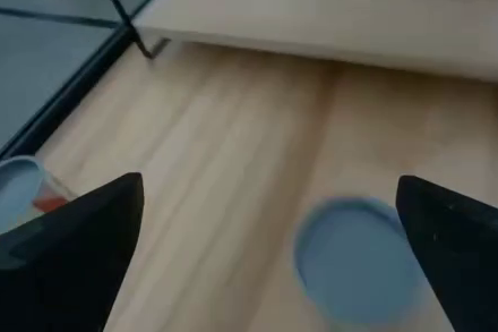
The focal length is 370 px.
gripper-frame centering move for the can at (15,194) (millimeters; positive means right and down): (-186, 83)
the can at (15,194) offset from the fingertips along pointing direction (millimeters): 147
